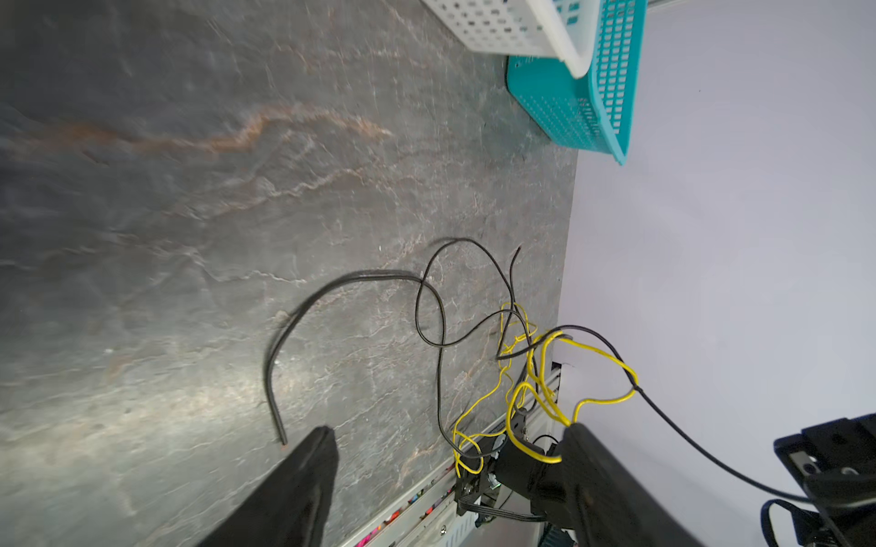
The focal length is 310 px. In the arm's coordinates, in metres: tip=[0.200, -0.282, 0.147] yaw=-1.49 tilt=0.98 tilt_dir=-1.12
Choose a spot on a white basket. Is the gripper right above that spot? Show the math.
White basket: pixel (512, 27)
Going straight down, the gripper lands at: (245, 344)
Error right in the image: about 0.167 m
Error up in the image: about 0.194 m
Image right, in the arm's axes = (cos(yaw), sin(yaw)) = (cos(-1.49), sin(-1.49)) = (0.081, -0.997)
Image up, in the arm's axes = (-sin(yaw), cos(yaw)) = (0.997, 0.081)
Move = error right * image right + error up * image up = 0.167 * (0.081, -0.997) + 0.194 * (0.997, 0.081) = (0.207, -0.151) m
Target = tip + move = (0.200, -0.282) + (0.207, -0.151) = (0.407, -0.433) m
Length of the move = sqrt(0.207^2 + (-0.151)^2) = 0.256 m
Lined up (within 0.02 m)? 0.256 >= 0.02, so no
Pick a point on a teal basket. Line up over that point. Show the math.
Teal basket: pixel (582, 110)
Going straight down, the gripper lands at: (245, 344)
Error right in the image: about 0.319 m
Error up in the image: about 0.172 m
Image right, in the arm's axes = (cos(yaw), sin(yaw)) = (cos(-1.49), sin(-1.49)) = (0.081, -0.997)
Image up, in the arm's axes = (-sin(yaw), cos(yaw)) = (0.997, 0.081)
Move = error right * image right + error up * image up = 0.319 * (0.081, -0.997) + 0.172 * (0.997, 0.081) = (0.197, -0.304) m
Target = tip + move = (0.200, -0.282) + (0.197, -0.304) = (0.397, -0.586) m
Length of the move = sqrt(0.197^2 + (-0.304)^2) = 0.362 m
Lined up before moving (within 0.02 m)? 0.362 >= 0.02, so no
